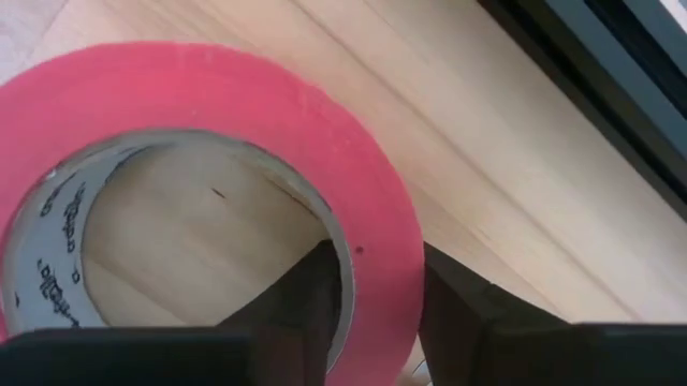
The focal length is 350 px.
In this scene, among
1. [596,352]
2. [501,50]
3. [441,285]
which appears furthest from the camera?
[501,50]

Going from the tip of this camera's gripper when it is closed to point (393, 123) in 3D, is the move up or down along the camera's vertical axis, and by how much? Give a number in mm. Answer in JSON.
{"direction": "up", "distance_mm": 40}

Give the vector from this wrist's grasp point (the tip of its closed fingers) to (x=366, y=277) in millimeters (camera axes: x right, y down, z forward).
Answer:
(-4, 2, -21)

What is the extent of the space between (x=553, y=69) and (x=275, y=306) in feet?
0.338

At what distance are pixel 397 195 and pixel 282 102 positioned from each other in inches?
1.42

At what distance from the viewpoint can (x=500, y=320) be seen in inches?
2.37

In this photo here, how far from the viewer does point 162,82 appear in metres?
0.078

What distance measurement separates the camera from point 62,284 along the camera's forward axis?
0.326 feet

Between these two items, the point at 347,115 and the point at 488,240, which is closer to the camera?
the point at 347,115

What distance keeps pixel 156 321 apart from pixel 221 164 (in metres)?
0.055

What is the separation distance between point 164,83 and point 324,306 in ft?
0.202

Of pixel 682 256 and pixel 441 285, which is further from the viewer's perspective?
pixel 682 256

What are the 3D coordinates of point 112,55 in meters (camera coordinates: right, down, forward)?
(-0.051, -0.031, 0.077)

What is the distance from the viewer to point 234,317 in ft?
0.198

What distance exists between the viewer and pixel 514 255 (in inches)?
4.50

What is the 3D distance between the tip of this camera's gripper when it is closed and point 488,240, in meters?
0.038

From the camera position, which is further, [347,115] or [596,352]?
[347,115]

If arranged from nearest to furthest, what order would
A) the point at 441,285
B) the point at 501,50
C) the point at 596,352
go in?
the point at 596,352 → the point at 441,285 → the point at 501,50

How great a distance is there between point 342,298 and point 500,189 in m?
0.061

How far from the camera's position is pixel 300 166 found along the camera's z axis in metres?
0.083

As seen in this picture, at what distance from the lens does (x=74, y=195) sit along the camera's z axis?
0.095 meters

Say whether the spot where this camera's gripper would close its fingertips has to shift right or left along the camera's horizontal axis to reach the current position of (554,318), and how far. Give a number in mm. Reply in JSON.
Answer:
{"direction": "right", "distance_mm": 28}

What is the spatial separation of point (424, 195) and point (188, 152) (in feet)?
0.234

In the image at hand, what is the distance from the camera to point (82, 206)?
9.9 cm

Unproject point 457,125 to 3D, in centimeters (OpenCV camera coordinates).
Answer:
(3.5, -2.1, 10.4)

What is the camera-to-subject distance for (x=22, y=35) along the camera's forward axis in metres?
0.090

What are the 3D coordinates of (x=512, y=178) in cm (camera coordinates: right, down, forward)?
(5.4, -0.5, 10.9)
